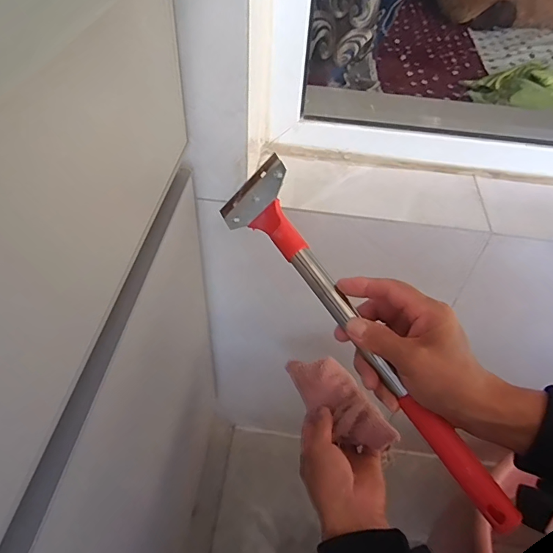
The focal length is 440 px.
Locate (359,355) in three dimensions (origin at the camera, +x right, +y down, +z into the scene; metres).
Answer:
(0.075, 0.072, 0.398)

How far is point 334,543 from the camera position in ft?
1.330

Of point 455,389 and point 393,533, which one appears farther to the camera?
point 393,533

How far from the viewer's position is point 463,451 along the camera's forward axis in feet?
1.170

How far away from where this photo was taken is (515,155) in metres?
0.518

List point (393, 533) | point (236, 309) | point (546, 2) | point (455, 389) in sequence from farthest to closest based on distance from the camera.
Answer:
point (546, 2), point (236, 309), point (393, 533), point (455, 389)

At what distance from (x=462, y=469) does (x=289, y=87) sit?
41.2 cm

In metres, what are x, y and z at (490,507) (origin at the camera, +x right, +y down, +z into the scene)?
(0.167, 0.181, 0.344)

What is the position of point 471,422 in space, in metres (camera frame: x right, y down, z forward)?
(0.155, 0.116, 0.349)

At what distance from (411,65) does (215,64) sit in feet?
2.239

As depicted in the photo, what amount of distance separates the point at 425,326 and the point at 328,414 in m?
0.204

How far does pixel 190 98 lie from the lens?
1.307 ft

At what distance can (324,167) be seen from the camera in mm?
525

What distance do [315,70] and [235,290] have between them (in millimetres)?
397

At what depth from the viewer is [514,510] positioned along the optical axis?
34.0cm

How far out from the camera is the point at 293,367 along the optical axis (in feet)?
1.807

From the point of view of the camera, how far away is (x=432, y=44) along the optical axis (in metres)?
1.032

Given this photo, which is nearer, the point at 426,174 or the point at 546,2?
the point at 426,174

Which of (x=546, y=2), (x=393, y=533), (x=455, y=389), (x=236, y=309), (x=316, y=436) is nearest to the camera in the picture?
(x=455, y=389)

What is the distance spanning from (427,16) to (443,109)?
0.714 metres

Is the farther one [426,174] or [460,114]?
[460,114]

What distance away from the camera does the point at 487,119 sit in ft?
2.056

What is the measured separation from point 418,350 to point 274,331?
30.9 centimetres
